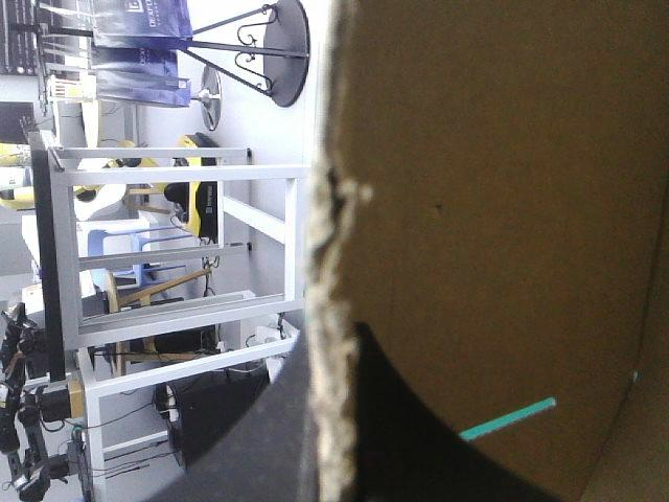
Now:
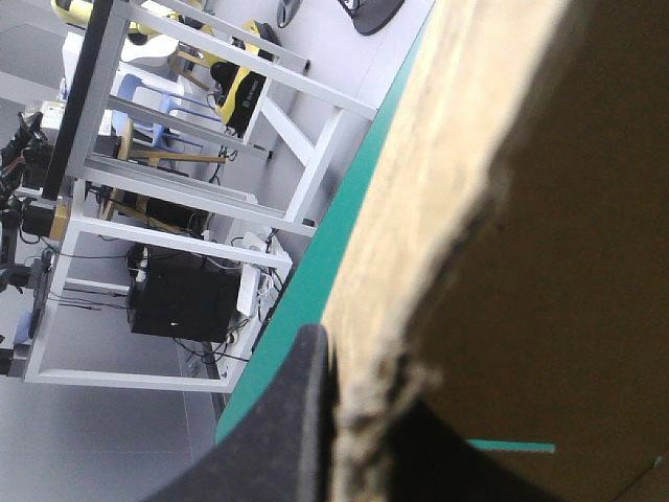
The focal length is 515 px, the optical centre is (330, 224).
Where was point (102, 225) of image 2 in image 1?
[119, 382]
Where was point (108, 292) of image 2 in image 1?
[149, 444]
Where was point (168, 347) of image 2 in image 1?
hidden
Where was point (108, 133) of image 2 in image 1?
[93, 292]
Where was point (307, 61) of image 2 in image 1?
[247, 149]
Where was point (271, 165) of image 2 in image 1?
[254, 256]
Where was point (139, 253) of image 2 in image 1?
[164, 393]
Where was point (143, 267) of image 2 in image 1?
[172, 405]
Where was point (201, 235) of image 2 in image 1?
[216, 350]
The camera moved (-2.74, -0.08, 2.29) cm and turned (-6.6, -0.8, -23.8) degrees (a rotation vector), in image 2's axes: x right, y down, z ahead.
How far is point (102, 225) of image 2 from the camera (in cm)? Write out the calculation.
Same point in image 1: (119, 382)
Lens distortion: small
Corrected for the turn = (119, 382) rotated by (6.6, 0.8, 23.8) degrees = (98, 226)
Disparity in x = 98 − 102 = -4 px, too small to triangulate
Estimated depth ≈ 192.9 cm
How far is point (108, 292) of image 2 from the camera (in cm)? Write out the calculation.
Same point in image 1: (149, 444)
Lens distortion: small
Corrected for the turn = (149, 444) rotated by (6.6, 0.8, 23.8) degrees = (104, 292)
Disparity in x = 104 − 108 = -4 px, too small to triangulate
Estimated depth ≈ 289.5 cm
